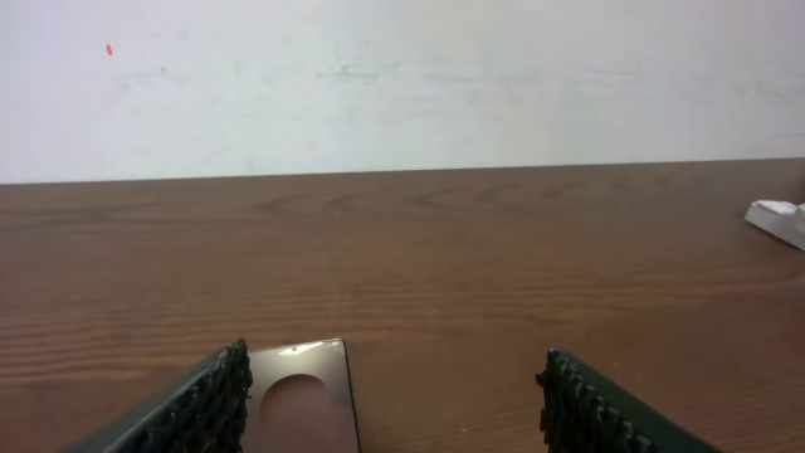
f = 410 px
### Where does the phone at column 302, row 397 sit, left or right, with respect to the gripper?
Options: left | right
left

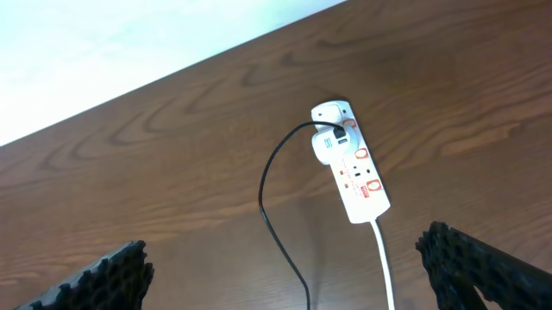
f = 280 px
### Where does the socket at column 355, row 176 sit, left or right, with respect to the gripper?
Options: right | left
right

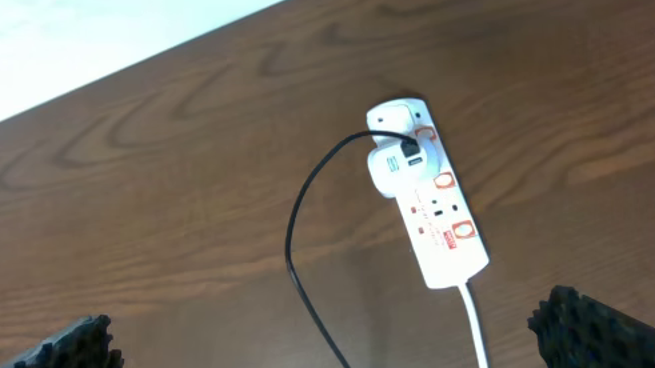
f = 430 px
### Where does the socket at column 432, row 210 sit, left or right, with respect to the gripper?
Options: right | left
right

